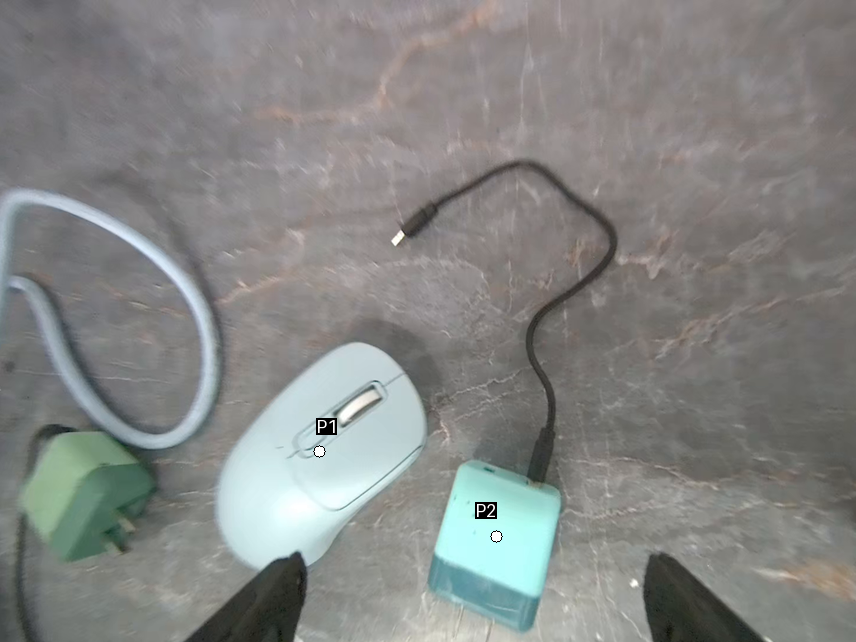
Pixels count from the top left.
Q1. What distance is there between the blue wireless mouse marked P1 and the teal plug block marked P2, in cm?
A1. approximately 7.4 centimeters

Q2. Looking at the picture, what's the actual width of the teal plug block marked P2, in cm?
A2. approximately 4.1 centimeters

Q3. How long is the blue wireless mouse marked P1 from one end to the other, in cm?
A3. approximately 9.9 centimeters

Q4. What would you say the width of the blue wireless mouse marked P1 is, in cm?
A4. approximately 5.4 centimeters

